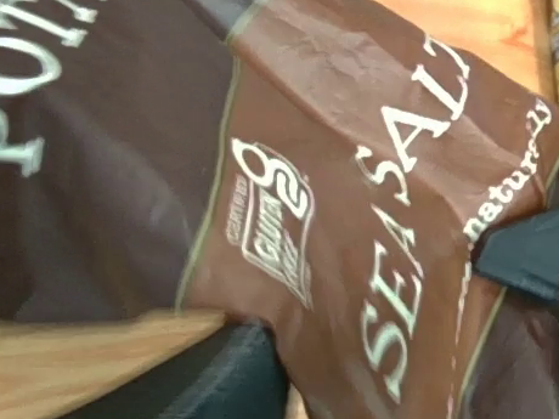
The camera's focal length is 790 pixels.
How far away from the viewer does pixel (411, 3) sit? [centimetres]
about 33.4 cm
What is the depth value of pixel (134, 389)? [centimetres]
about 9.6 cm
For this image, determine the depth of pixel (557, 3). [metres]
about 0.372 m
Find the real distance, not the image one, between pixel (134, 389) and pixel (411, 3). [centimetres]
about 27.2 cm
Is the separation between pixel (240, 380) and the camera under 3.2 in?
no
